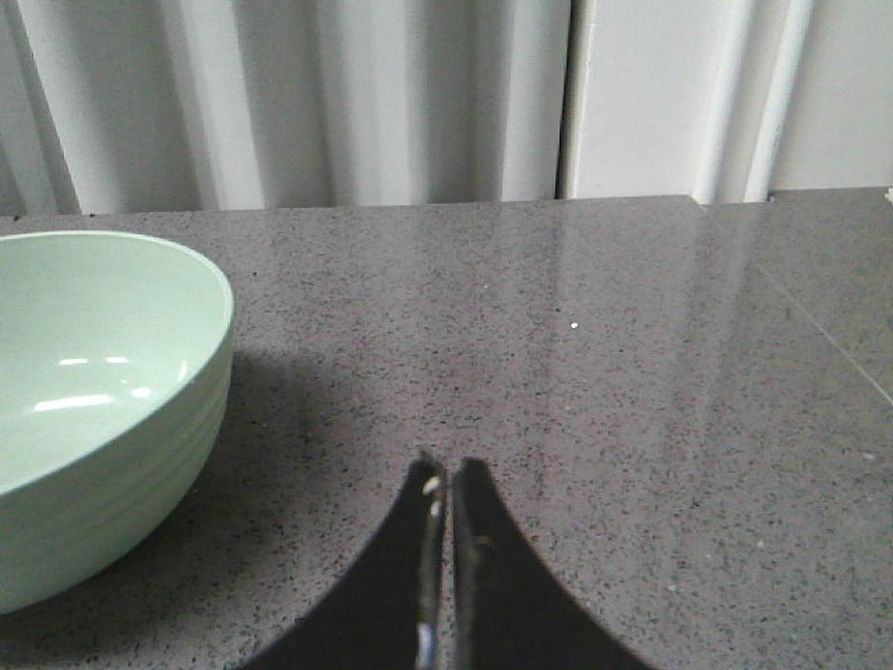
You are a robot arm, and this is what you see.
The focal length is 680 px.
The green bowl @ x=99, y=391 left of the gripper? Yes or no? -> Yes
Need depth of the green bowl from the camera. Answer in mm. -> About 362mm
